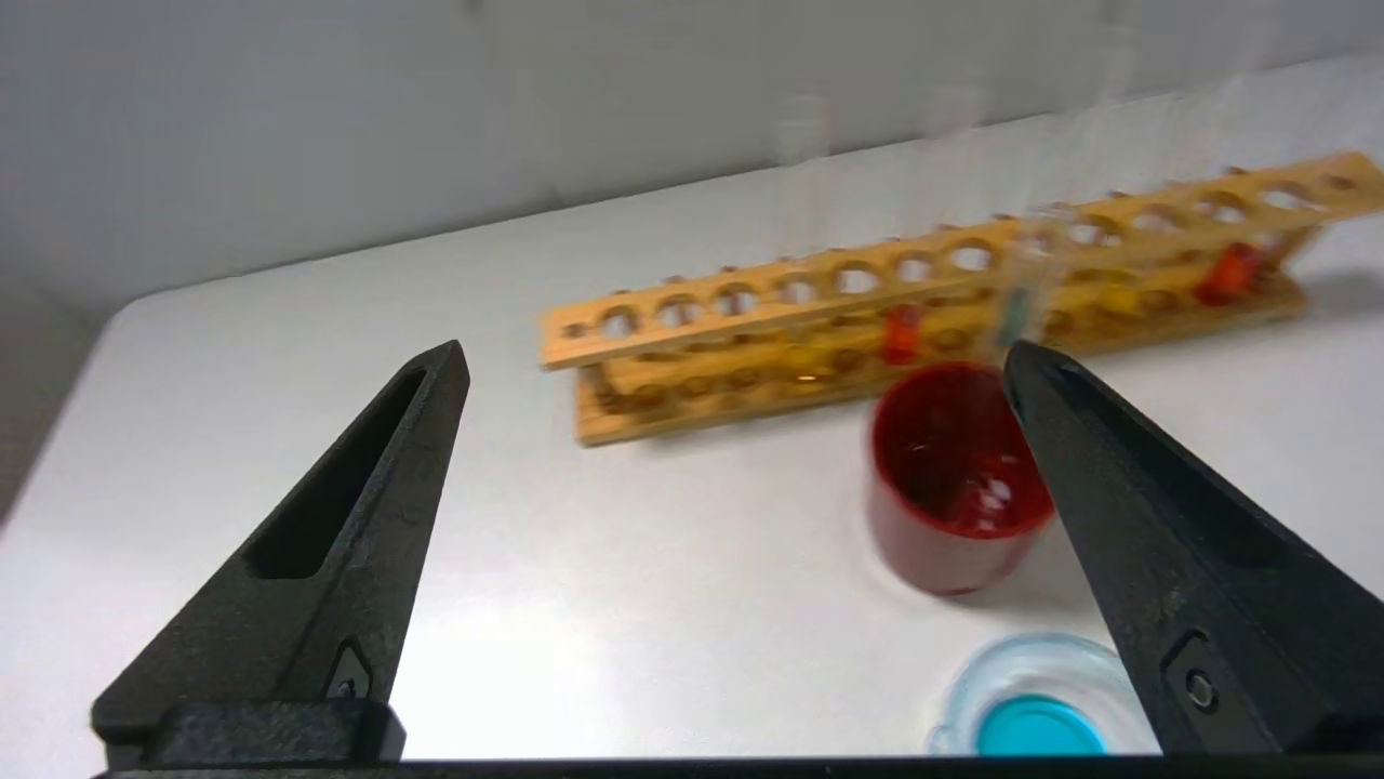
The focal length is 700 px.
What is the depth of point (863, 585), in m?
0.346
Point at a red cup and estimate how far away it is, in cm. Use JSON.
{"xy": [958, 496], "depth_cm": 35.1}
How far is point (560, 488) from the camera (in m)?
0.406
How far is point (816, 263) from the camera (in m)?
0.351
